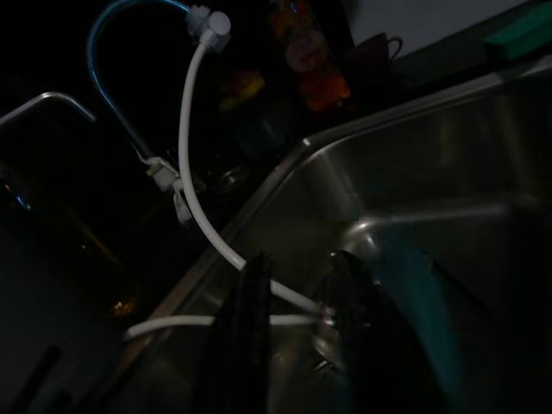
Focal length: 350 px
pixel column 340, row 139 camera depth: 21.9 in
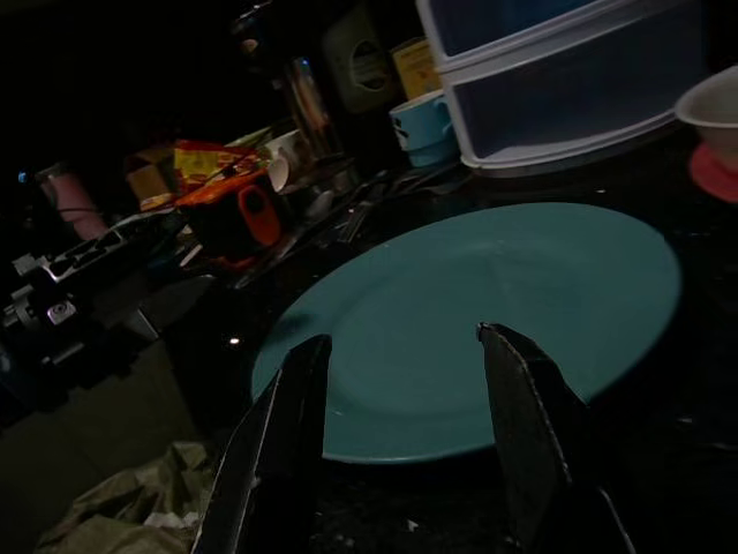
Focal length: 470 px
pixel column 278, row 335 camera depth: 10.9 in
